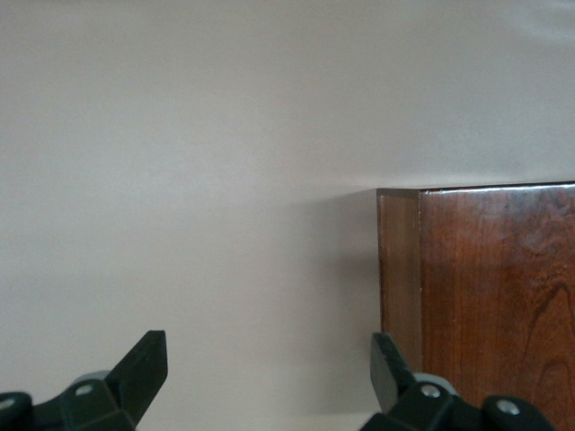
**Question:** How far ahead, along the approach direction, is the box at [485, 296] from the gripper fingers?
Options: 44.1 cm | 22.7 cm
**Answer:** 22.7 cm

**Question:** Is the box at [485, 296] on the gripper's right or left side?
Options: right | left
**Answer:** right

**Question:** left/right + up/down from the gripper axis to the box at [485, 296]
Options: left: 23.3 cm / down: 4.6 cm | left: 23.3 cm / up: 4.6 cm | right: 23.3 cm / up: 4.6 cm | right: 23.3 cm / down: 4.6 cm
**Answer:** right: 23.3 cm / down: 4.6 cm

